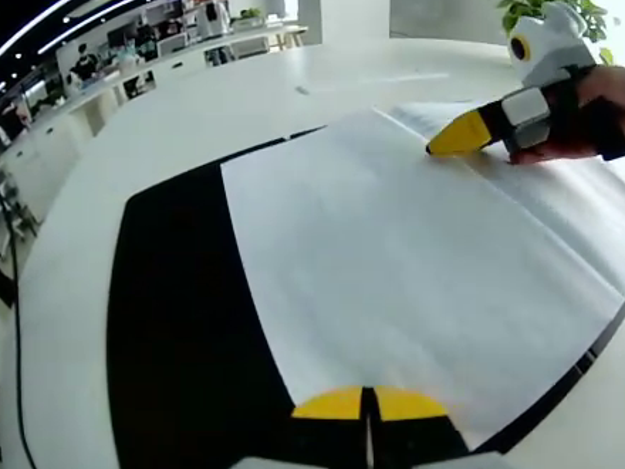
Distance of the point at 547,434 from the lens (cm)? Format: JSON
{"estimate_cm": 7.9}

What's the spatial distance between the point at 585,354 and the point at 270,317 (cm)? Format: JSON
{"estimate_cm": 17.2}

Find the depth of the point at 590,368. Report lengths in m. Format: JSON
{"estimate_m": 0.092}

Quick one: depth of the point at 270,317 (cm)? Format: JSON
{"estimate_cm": 15.2}

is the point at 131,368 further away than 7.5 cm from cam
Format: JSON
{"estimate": true}

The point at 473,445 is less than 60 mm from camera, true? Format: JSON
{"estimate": false}

